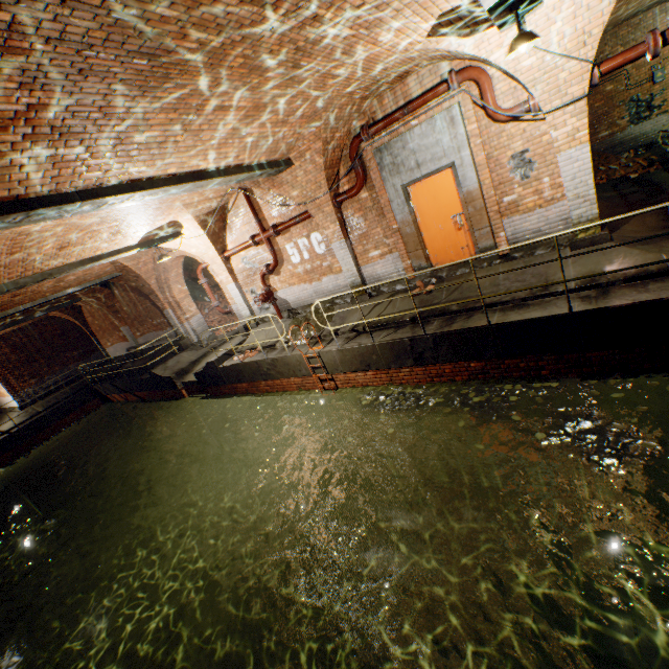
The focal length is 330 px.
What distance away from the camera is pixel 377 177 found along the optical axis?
7.95 meters

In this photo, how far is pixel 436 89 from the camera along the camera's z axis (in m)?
6.59

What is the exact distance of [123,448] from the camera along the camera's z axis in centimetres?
1966

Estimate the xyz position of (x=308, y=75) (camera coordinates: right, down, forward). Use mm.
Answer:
(-370, -3734, 4828)

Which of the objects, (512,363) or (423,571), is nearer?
(512,363)

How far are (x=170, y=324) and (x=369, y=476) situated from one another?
11.8 meters

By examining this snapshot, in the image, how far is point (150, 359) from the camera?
57.7 ft

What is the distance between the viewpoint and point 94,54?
9.00 ft

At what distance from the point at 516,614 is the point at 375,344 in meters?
5.83

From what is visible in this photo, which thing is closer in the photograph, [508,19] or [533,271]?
[508,19]

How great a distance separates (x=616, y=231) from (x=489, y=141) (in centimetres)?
325

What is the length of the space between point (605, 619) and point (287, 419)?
8376 millimetres

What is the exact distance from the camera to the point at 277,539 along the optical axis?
10320mm

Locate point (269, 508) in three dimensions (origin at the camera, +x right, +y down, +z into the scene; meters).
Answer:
(-2.25, 6.00, 11.54)

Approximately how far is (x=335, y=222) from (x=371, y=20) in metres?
5.13

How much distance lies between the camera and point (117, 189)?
466 centimetres

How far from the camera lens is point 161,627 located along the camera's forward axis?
9.35 metres

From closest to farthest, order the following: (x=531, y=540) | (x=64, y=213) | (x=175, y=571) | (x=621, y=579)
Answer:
(x=64, y=213) → (x=621, y=579) → (x=531, y=540) → (x=175, y=571)

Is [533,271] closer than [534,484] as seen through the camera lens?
Yes

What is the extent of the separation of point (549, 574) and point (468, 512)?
1838 millimetres

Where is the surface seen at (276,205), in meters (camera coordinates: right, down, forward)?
(-1.61, -3.57, 9.26)

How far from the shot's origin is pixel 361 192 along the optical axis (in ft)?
27.9

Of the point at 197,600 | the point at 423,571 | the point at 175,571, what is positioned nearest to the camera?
the point at 423,571
